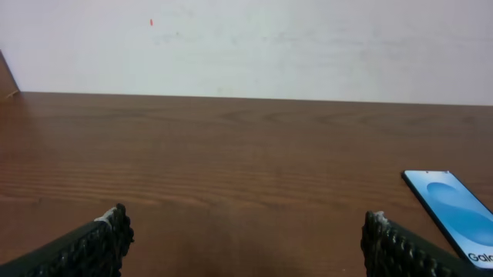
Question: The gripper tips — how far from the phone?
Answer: about 341 mm

